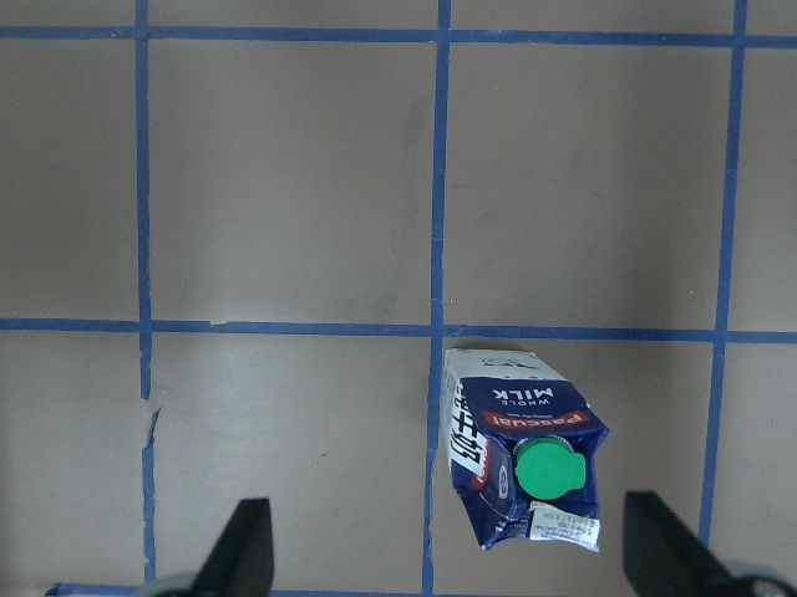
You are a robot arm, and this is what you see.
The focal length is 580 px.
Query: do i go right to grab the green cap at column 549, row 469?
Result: yes
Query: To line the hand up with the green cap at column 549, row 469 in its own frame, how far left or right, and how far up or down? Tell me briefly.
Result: Go 6.4 centimetres right and 4.5 centimetres down.
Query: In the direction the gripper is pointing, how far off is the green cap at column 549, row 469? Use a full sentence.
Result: The axial distance from the jaws to the green cap at column 549, row 469 is 13.3 centimetres.
